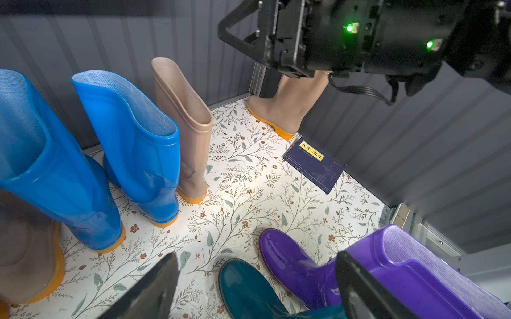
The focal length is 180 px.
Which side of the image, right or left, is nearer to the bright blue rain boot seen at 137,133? left
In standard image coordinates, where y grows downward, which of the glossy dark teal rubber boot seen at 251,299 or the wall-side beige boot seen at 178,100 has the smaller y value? the wall-side beige boot
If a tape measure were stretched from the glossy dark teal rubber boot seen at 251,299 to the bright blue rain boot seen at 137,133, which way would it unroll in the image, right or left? left
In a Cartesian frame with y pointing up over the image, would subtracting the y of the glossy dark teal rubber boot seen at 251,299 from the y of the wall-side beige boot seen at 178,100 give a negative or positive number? positive
